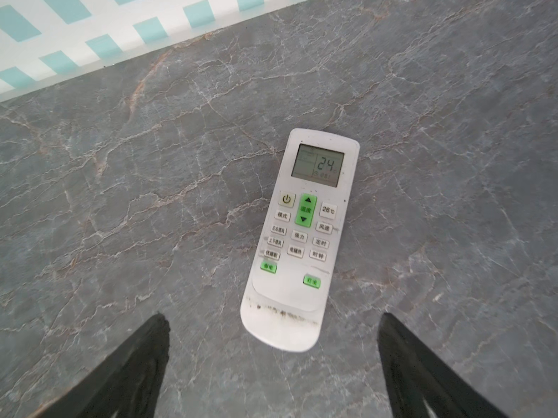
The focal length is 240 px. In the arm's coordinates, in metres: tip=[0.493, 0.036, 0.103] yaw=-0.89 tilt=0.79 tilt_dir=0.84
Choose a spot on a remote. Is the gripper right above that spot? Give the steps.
Remote: at (291, 270)
Spot straight below the gripper: (287, 309)
Offset right in the image ≈ 0.004 m
Offset up in the image ≈ 0.024 m
Image right, in the arm's axes = (cos(yaw), sin(yaw)) = (cos(-0.89), sin(-0.89)) = (0.629, -0.777)
Image up, in the arm's axes = (-sin(yaw), cos(yaw)) = (0.777, 0.629)
Move = offset right · image right + offset up · image up = 0.004 · (0.629, -0.777) + 0.024 · (0.777, 0.629) = (0.021, 0.012) m
Target = tip + move = (0.493, 0.036) + (0.021, 0.012) = (0.514, 0.048) m
Distance to move = √(0.021² + 0.012²) = 0.024 m
Lined up (within 0.02 m)? 0.024 ≥ 0.02, so no
